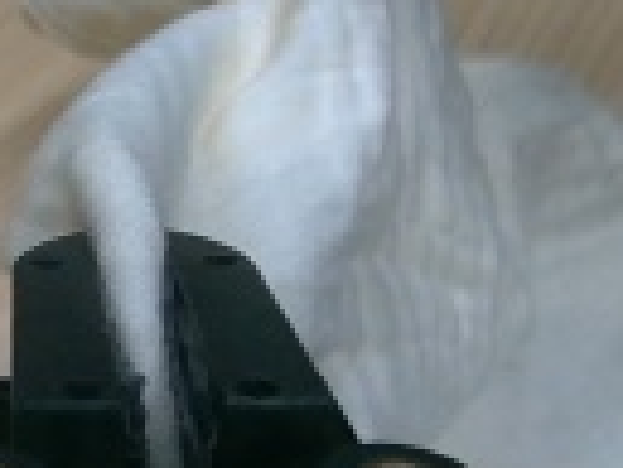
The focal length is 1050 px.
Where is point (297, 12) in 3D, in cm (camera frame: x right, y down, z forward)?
(-0.3, -2.8, 14.1)

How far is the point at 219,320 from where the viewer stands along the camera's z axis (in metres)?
0.089

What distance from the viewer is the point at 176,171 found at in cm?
12.2

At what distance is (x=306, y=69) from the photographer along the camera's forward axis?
132 millimetres

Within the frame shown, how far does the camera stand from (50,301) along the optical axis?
0.092 meters

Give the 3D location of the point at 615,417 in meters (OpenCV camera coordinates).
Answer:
(0.064, 0.041, 0.248)

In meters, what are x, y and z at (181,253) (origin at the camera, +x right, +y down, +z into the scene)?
(-0.013, 0.002, 0.102)

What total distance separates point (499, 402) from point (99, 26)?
0.390 ft

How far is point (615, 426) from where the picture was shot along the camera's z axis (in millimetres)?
246

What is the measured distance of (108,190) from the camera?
0.348 ft

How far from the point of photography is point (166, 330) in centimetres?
9.6

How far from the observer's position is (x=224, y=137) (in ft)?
0.411

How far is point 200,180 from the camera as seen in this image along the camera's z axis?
0.123m

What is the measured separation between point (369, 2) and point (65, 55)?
18.9 cm

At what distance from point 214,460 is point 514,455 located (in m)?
0.166
